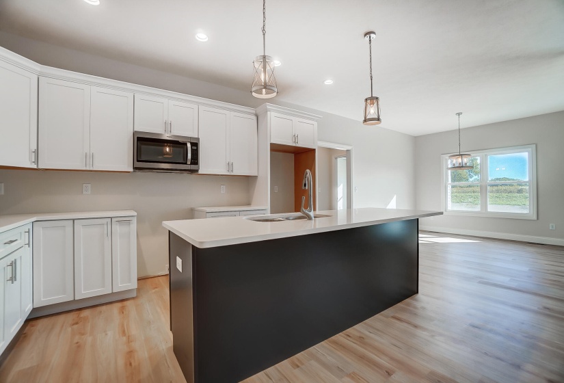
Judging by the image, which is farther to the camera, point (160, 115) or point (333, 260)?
point (160, 115)

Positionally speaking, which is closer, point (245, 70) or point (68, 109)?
point (68, 109)

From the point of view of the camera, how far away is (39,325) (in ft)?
7.38

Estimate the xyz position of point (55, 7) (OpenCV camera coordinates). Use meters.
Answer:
(-1.94, -1.57, 2.25)

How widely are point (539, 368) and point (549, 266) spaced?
3.21 m

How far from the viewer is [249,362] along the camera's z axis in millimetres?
1609

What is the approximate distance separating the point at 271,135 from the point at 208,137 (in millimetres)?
884

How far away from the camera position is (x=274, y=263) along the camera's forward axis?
1.72m

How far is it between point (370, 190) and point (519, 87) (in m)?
3.16

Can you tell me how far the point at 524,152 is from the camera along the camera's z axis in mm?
5801

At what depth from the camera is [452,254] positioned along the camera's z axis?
4648mm

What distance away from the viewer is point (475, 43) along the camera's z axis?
113 inches

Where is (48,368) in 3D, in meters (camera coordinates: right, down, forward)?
(-1.49, 1.13, 1.68)

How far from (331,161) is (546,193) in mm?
4579

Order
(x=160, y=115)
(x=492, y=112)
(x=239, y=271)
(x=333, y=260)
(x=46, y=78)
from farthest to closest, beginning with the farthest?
(x=492, y=112) > (x=160, y=115) > (x=46, y=78) > (x=333, y=260) > (x=239, y=271)

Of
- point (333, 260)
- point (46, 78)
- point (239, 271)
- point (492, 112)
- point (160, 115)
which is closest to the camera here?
point (239, 271)

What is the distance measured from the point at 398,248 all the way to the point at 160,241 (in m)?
2.91

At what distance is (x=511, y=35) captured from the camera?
2705 mm

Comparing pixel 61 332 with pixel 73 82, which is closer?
pixel 61 332

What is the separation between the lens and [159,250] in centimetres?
347

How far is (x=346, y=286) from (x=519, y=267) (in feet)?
11.2

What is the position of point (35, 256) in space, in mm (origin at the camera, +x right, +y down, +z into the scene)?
(-2170, 574, 2307)

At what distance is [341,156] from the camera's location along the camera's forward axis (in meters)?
7.00
